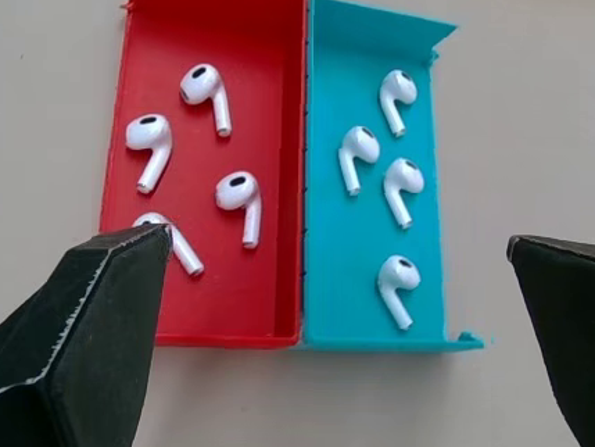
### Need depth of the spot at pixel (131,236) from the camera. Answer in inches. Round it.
About 3 in.

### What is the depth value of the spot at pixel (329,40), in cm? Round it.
About 26 cm.

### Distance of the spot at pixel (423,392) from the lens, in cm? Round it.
About 22 cm.

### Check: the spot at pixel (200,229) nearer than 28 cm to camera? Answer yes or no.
Yes.

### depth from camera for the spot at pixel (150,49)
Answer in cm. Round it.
About 24 cm.

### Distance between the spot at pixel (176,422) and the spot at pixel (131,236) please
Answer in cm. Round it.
About 13 cm.

